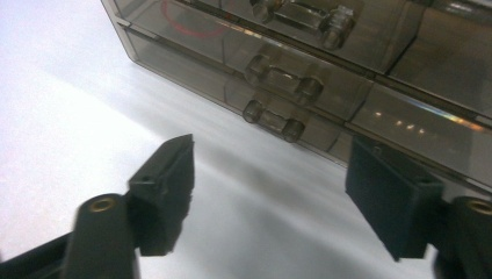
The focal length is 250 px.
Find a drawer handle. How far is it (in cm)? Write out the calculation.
Location: (265, 74)
Endpoints: (247, 65), (317, 96)
Apparent size = √((317 - 247)² + (96 - 65)²) = 77 px
Actual size ≈ 3.7 cm
Distance = focal length × actual size / apparent size = 250 × 3.7 / 77 = 12.0 cm
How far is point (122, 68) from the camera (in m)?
0.185
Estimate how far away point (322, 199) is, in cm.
14.5
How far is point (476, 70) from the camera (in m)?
0.077
